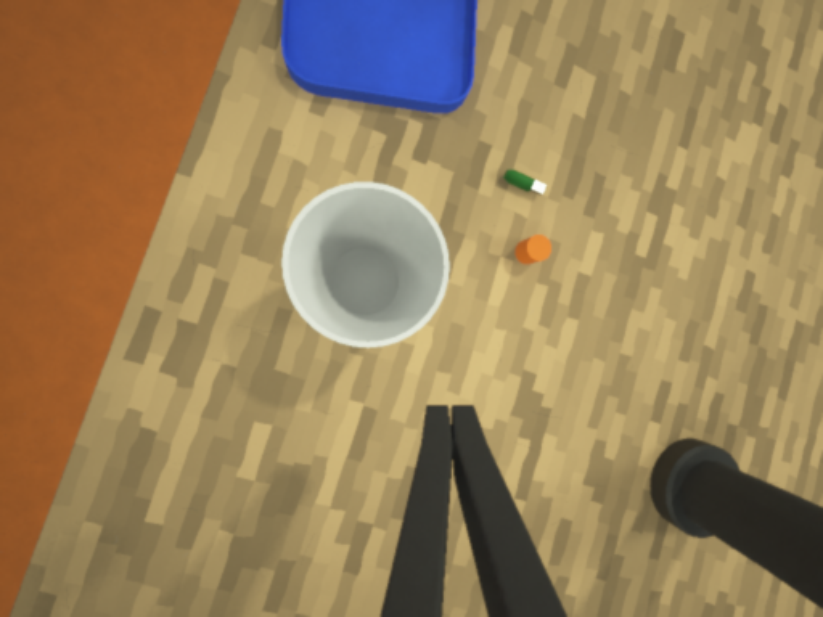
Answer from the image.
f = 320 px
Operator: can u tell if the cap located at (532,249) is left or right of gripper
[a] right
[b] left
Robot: [a]
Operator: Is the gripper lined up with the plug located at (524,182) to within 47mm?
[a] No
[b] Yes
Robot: [a]
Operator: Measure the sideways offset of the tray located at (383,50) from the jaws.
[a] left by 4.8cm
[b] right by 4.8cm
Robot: [a]
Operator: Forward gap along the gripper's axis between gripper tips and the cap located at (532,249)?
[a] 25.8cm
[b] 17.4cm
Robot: [b]
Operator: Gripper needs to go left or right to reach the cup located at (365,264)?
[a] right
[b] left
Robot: [b]
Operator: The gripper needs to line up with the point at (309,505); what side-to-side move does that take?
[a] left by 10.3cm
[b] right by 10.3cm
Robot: [a]
